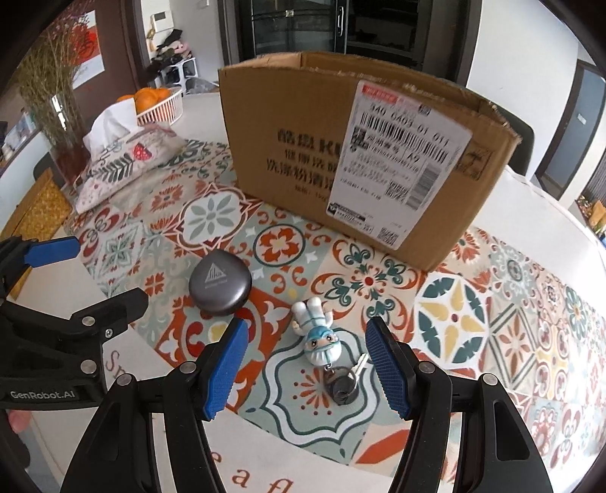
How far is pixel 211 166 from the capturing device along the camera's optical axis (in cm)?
31.1

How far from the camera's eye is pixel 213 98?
532mm

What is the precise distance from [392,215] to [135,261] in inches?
10.78

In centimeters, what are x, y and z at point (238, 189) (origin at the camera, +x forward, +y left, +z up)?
(27.5, 8.5, 8.9)

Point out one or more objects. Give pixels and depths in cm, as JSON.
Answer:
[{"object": "cardboard box", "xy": [288, 125], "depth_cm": 16.1}, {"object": "label", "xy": [402, 159], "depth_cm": 13.7}]

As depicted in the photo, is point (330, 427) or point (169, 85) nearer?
point (330, 427)

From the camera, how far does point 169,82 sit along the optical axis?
1207 millimetres

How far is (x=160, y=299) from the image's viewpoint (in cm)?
19.4

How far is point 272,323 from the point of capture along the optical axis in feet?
0.606

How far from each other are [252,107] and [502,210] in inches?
15.06

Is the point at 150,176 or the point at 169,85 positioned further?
the point at 169,85

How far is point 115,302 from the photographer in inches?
3.49

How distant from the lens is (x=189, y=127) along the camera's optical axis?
0.411 m

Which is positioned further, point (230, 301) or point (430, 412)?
point (230, 301)

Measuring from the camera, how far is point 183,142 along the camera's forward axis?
0.318 metres

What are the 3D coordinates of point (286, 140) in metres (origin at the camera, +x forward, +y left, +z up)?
(0.173, 0.017, 0.099)

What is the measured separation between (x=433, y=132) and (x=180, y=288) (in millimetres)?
241

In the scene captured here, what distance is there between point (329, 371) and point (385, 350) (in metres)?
0.095
